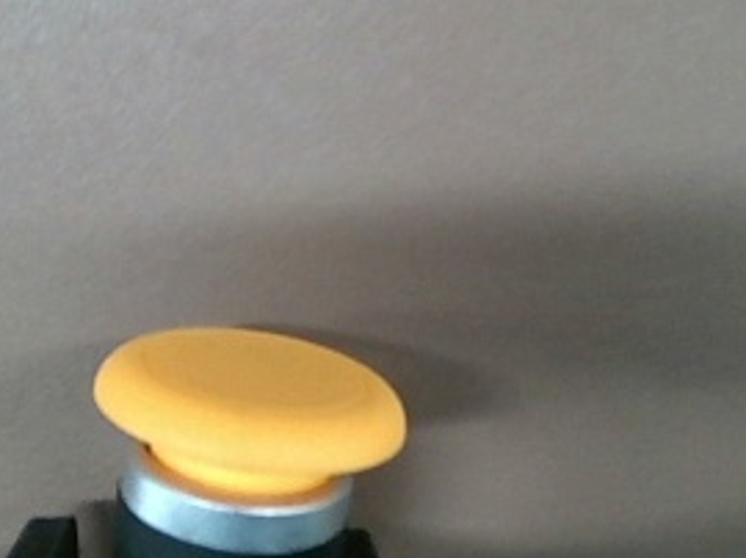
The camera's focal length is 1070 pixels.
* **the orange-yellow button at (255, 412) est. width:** 38 mm
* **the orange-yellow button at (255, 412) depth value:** 132 mm
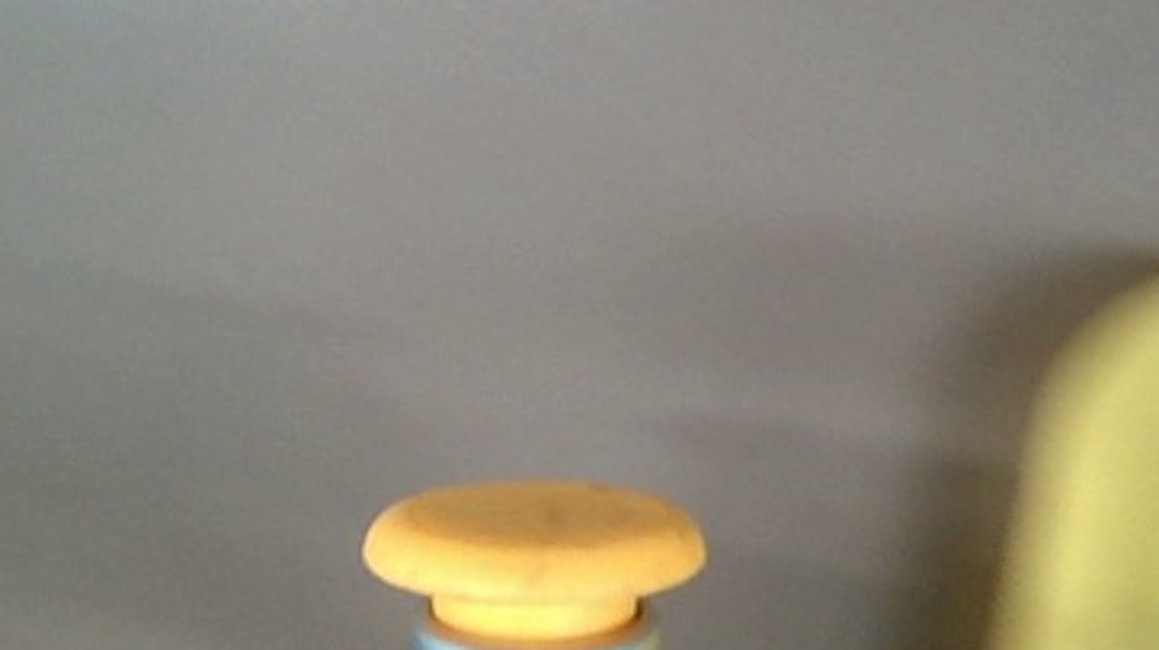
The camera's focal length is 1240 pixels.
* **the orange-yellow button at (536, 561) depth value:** 141 mm
